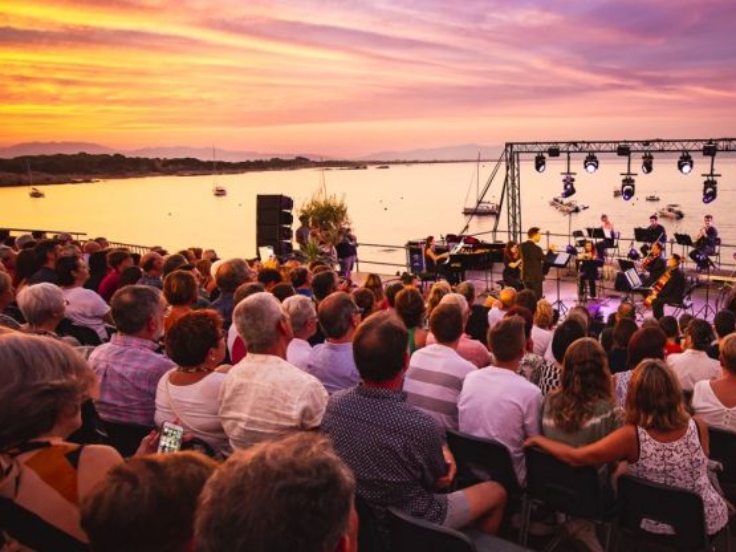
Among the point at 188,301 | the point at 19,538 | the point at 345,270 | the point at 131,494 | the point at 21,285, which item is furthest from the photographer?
the point at 345,270

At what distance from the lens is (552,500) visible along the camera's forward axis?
3.12 meters

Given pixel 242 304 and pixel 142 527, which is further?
pixel 242 304

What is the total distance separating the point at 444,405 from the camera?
3.43 metres

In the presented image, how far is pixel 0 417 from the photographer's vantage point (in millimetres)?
1669

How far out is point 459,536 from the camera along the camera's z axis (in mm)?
2073

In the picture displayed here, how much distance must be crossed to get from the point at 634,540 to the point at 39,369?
3.45 meters

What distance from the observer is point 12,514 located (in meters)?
1.59

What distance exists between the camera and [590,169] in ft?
55.0

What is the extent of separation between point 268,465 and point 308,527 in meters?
0.15

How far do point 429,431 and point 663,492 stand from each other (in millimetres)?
1340

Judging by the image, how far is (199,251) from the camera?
372 inches

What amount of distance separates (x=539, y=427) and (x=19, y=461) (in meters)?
2.50

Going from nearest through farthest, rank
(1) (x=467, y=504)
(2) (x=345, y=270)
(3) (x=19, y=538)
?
(3) (x=19, y=538) → (1) (x=467, y=504) → (2) (x=345, y=270)

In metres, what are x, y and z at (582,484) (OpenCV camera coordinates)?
(1.14, 1.11, 2.96)

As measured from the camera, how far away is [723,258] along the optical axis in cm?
4560

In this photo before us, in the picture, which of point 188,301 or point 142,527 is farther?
point 188,301

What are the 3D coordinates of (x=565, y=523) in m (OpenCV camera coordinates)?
(1.23, 1.53, 3.45)

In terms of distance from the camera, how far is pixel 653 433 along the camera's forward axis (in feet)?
9.62

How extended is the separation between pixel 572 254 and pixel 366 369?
13431 mm

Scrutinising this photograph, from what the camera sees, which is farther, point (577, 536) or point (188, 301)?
point (188, 301)

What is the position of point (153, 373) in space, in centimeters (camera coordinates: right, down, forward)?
(-118, 54, 321)

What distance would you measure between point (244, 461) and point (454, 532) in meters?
1.18
